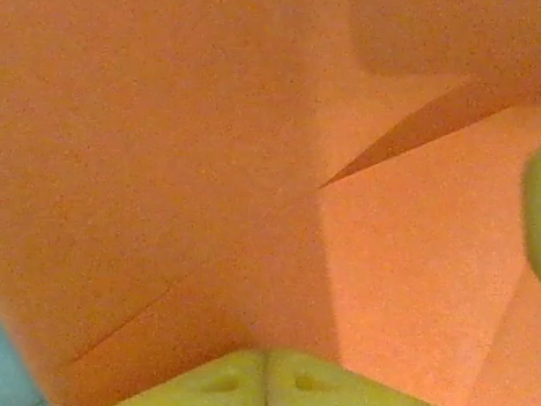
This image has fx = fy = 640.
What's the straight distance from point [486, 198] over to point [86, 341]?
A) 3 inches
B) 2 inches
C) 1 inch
A)

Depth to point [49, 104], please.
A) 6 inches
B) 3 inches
B)

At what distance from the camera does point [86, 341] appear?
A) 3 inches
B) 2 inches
A)

